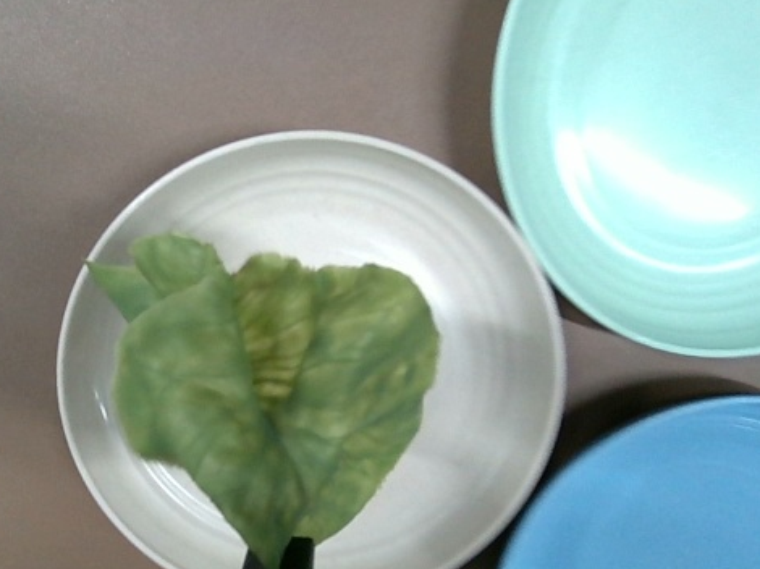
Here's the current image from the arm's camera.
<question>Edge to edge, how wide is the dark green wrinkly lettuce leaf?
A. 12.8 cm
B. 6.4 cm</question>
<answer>B.</answer>
